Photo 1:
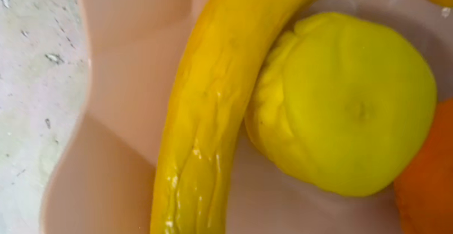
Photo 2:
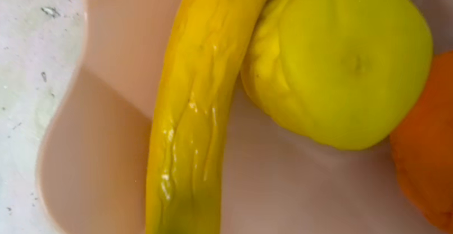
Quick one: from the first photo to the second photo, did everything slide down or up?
Up

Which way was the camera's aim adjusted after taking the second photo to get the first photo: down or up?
Up

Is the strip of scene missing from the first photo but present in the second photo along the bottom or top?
Bottom

